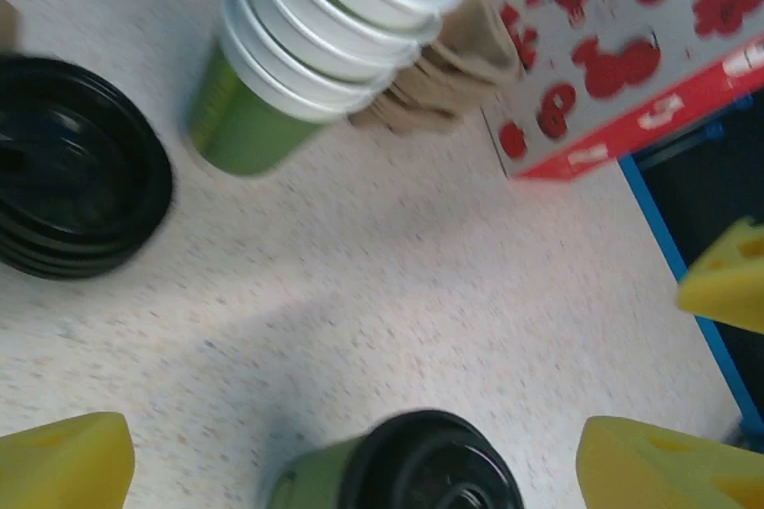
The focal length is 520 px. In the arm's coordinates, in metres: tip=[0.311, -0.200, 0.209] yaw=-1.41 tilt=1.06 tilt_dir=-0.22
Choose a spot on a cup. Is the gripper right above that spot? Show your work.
Cup: pixel (419, 492)
Where the gripper would land: (122, 482)
Offset right in the picture ~ 0.081 m
Offset up in the picture ~ -0.004 m
Picture right, in the arm's axes = (cos(yaw), sin(yaw)) = (cos(-1.41), sin(-1.41)) = (0.160, -0.987)
Picture up, in the arm's axes = (-sin(yaw), cos(yaw)) = (0.987, 0.160)
Move = offset right * picture right + offset up * picture up = 0.081 * (0.160, -0.987) + (-0.004) * (0.987, 0.160) = (0.009, -0.081) m
Goal = tip + move = (0.311, -0.200) + (0.009, -0.081) = (0.320, -0.281) m
Length of the move = sqrt(0.009**2 + (-0.081)**2) = 0.081 m
Lined up (within 0.02 m)? 0.081 >= 0.02, so no
